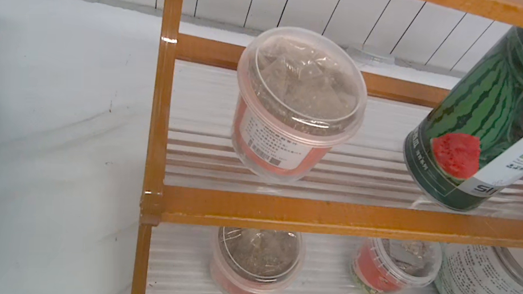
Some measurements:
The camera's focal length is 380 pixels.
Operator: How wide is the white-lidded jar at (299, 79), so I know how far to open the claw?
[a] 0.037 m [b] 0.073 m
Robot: [b] 0.073 m
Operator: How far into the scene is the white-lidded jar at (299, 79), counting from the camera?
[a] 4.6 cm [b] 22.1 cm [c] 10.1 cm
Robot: [b] 22.1 cm
